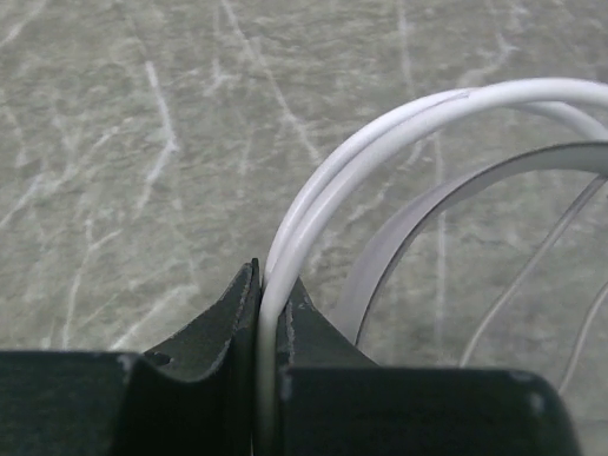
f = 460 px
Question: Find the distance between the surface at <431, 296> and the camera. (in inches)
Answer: It's roughly 15.4 inches from the lens.

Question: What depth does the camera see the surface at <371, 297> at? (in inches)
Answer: Around 5.2 inches.

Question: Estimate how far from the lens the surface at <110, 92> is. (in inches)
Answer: It's about 16.3 inches away.

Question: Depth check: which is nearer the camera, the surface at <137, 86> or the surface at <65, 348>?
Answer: the surface at <65, 348>

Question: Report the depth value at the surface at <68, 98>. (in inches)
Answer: 15.9 inches.

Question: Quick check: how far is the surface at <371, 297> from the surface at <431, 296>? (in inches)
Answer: That's roughly 10.9 inches.

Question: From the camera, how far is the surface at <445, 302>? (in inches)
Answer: Its depth is about 15.5 inches.

